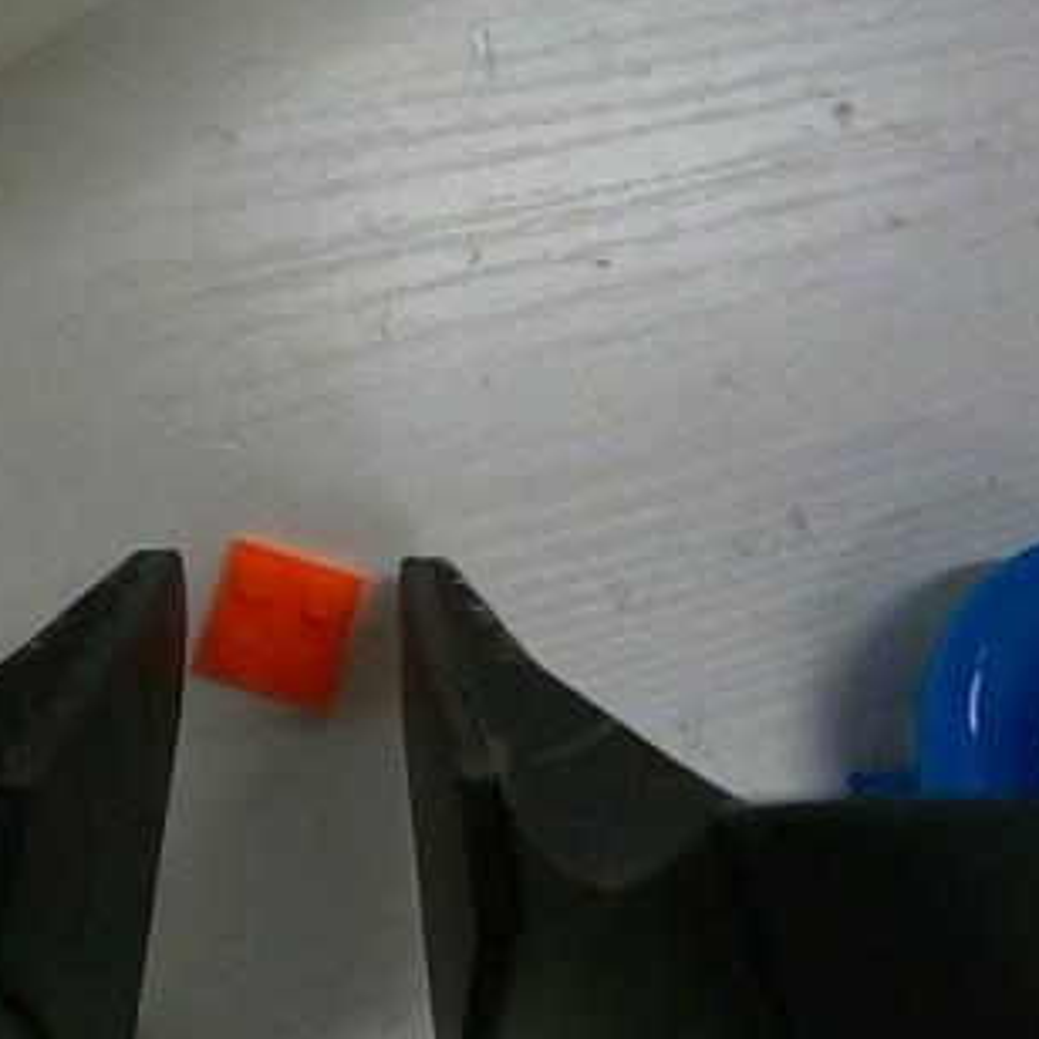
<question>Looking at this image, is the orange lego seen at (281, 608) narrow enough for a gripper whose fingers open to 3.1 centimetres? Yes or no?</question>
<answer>Yes</answer>
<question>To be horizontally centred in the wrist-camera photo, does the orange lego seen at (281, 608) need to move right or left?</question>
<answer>right</answer>
